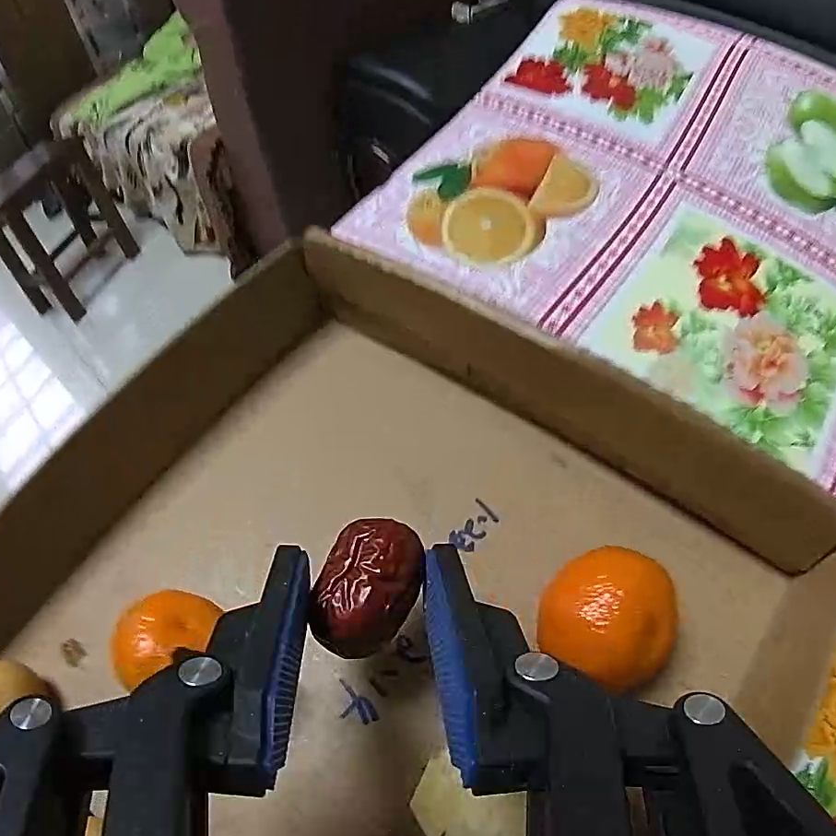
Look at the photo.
> Is the wrinkled red date located at (370, 582)'s width under 4.8 centimeters?
Yes.
> Could you tell me how long the wrinkled red date located at (370, 582) is in the real world?
Around 3.2 centimeters, longest side.
> I'm trying to figure out if the shallow cardboard tray or the wrinkled red date located at (370, 582) is closer to the camera. Which?
The wrinkled red date.
> How far do you reckon the shallow cardboard tray located at (338, 392) is from the wrinkled red date located at (370, 582)?
approx 9.6 centimeters
